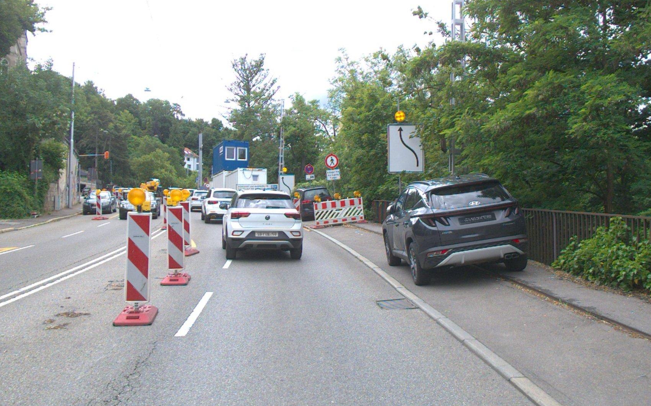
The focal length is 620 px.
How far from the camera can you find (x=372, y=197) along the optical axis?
1070 inches

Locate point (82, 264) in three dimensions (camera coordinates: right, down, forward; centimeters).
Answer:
(-518, 125, 1312)

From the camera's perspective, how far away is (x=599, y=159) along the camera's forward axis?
10.9 meters

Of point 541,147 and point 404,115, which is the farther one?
point 404,115

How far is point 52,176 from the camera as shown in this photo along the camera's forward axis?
118ft

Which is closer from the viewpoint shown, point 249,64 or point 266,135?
point 266,135

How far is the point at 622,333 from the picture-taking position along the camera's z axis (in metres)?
6.26

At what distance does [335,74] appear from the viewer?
3463 centimetres

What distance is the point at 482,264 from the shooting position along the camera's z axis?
1129cm

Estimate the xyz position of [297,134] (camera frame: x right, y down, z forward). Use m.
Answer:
(-2.30, -5.49, 51.66)

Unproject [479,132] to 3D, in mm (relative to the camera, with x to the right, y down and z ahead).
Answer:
(2973, -1304, 11924)

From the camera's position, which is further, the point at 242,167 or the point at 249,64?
the point at 249,64

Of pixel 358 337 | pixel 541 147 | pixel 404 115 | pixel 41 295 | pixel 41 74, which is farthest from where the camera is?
pixel 41 74

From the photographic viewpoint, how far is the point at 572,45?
39.5 ft

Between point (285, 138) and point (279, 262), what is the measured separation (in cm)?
4223

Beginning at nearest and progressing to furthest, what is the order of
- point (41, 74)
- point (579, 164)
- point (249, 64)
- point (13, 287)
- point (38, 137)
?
point (13, 287), point (579, 164), point (38, 137), point (41, 74), point (249, 64)

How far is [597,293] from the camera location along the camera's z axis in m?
8.05

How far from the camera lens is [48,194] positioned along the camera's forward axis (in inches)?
1401

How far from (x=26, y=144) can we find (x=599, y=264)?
110 ft

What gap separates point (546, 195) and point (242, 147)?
4689 cm

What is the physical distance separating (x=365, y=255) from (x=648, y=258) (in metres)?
7.96

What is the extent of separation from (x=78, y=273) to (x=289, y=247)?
4.34 meters

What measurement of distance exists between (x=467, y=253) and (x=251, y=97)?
2066 inches
